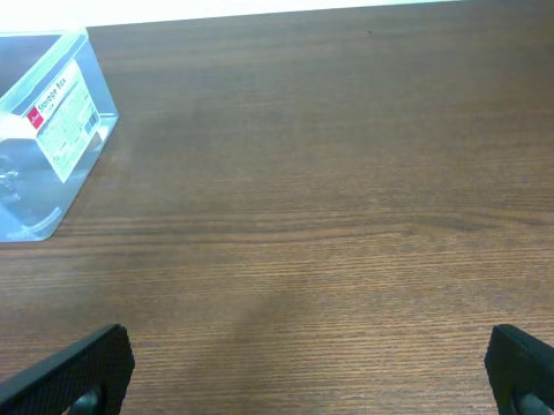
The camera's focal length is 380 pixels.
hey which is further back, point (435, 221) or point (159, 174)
point (159, 174)
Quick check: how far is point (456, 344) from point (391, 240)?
roughly 8.0 cm
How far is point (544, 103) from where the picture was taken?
roughly 35.1 cm
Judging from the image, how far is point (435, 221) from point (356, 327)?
roughly 10.4 cm
